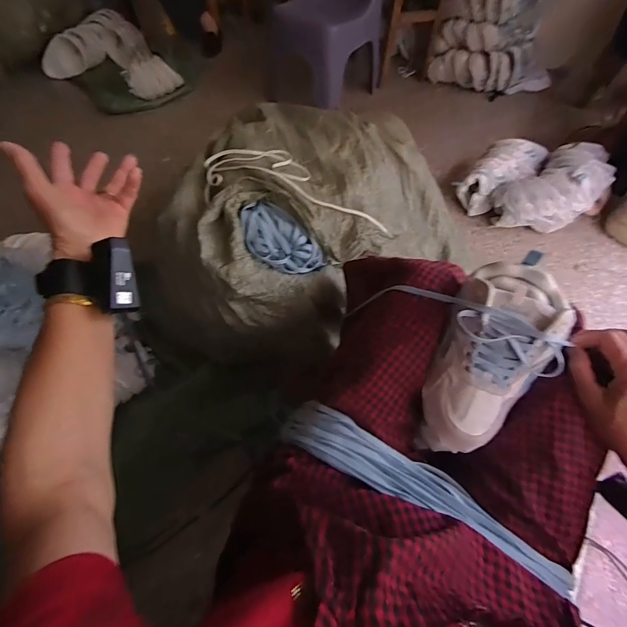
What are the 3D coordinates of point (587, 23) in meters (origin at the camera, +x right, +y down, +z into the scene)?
(1.199, -1.271, 1.477)

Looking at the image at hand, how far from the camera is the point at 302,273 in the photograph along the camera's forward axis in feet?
2.028

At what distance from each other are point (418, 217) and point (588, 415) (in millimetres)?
591

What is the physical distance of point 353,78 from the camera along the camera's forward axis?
1476 millimetres

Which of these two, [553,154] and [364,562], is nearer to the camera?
[364,562]

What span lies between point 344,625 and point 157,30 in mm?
2241

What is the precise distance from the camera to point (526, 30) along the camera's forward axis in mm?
1353

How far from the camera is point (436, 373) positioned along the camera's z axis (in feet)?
1.392

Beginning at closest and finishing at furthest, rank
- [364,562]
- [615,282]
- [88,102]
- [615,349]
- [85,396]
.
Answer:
[364,562], [85,396], [615,349], [615,282], [88,102]

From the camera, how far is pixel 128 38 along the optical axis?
155.7 centimetres

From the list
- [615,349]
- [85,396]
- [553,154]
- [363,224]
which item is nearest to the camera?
[85,396]

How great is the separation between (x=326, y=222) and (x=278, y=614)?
2.039 ft

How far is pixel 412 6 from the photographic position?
151.9cm

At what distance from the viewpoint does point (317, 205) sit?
0.696 m

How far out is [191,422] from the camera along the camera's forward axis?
0.849 metres

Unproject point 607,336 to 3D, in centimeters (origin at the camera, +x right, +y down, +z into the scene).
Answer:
(31.2, 2.4, 35.8)

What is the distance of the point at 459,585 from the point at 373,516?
0.276 feet

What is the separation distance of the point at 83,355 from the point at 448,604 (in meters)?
0.354

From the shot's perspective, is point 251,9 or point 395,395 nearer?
point 395,395

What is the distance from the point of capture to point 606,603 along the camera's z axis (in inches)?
24.78

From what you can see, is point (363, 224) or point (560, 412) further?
point (363, 224)

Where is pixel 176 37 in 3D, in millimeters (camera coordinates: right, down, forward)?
(-680, -1365, 1670)

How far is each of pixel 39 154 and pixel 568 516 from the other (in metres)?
2.314
